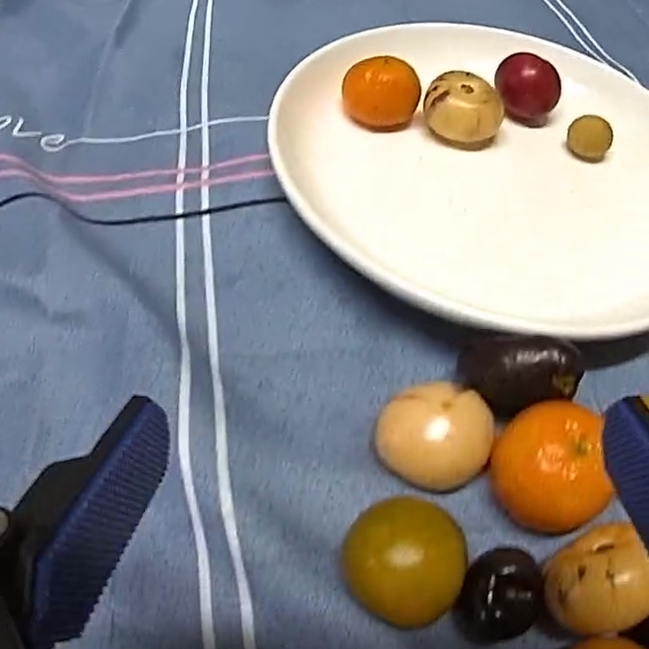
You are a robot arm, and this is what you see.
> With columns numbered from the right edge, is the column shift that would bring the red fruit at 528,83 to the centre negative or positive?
positive
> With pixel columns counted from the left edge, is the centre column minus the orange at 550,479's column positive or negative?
negative
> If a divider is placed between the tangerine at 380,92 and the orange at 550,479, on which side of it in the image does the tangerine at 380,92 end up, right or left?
left
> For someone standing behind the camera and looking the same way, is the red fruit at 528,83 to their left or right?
right
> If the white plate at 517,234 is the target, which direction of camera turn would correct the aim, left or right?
right
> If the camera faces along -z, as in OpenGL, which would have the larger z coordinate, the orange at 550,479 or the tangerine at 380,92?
the orange
